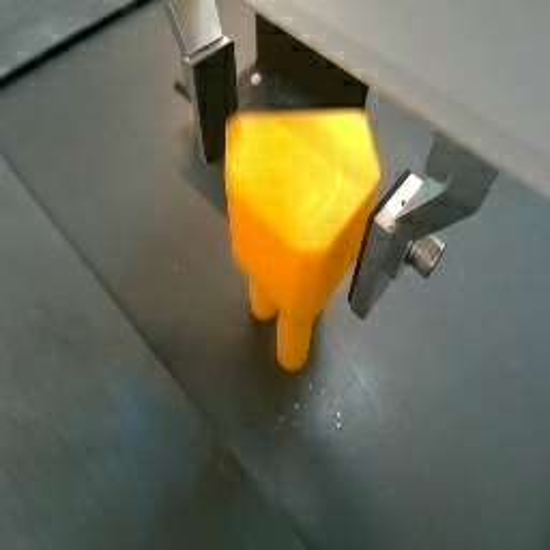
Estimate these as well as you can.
**Question:** depth check: point x=97, y=24 beyond point x=508, y=409? Answer yes or no.
**Answer:** Yes.

**Question:** depth check: point x=26, y=441 beyond point x=505, y=441? Answer yes or no.
**Answer:** No.

**Question:** Let me know the depth of point x=138, y=334.
**Answer:** About 203 millimeters.

**Question:** What is the depth value of point x=435, y=469?
**Answer:** About 182 millimeters.

**Question:** depth of point x=499, y=389
**Answer:** About 200 millimeters.

